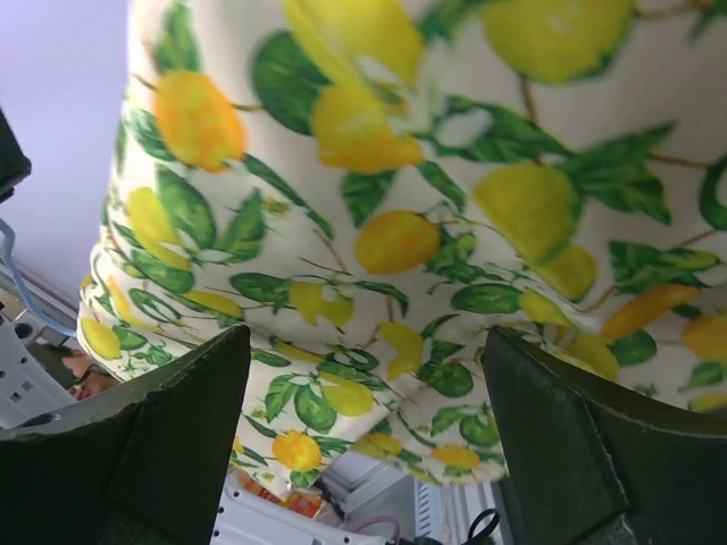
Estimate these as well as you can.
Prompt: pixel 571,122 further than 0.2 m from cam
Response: No

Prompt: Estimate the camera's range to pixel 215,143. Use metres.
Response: Around 0.111 m

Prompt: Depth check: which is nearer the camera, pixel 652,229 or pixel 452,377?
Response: Pixel 652,229

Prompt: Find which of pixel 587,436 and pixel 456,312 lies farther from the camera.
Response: Pixel 456,312

